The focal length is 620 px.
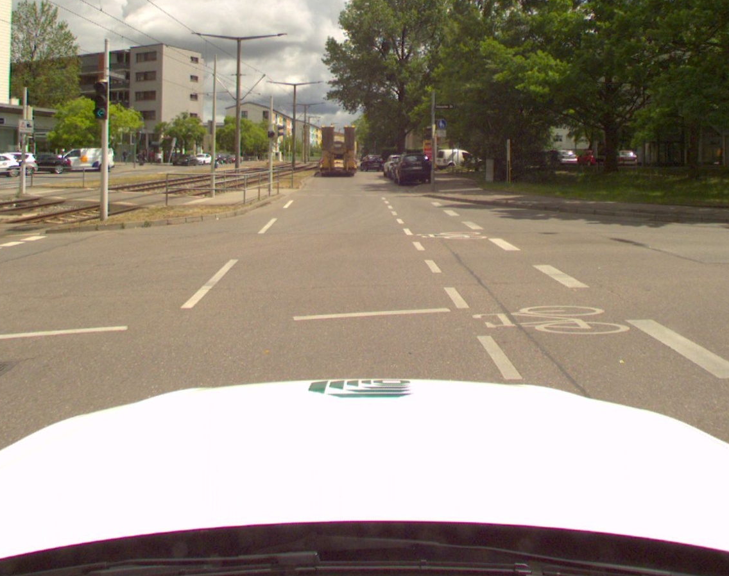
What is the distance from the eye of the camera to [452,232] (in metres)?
12.6

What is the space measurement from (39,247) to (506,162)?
72.5ft

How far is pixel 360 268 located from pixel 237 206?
32.1ft

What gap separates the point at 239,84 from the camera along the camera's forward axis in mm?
40897

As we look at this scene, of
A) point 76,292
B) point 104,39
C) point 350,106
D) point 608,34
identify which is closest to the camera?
point 76,292

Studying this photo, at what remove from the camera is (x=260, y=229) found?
41.6ft

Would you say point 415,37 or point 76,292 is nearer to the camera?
point 76,292

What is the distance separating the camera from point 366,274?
8.31 m

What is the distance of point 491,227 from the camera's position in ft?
43.5

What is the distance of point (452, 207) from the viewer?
1834 cm

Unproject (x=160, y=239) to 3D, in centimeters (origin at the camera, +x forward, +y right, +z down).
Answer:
(1150, -377, -89)

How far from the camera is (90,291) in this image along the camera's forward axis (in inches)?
286

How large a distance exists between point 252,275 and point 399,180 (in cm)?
2481

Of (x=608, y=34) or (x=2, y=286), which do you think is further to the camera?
(x=608, y=34)

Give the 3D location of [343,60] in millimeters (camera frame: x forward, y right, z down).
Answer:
(61347, -2258, -23044)

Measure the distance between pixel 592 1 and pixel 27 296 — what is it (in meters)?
22.7

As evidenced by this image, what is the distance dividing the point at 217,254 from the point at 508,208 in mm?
10258

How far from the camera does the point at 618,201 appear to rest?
61.8ft

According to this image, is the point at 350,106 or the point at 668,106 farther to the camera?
the point at 350,106

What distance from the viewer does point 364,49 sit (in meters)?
59.1

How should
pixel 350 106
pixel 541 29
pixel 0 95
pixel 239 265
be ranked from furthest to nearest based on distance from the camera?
pixel 350 106 → pixel 0 95 → pixel 541 29 → pixel 239 265

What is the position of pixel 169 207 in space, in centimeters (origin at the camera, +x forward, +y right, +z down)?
(1732, -550, -223)

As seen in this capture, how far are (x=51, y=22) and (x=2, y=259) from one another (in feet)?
248
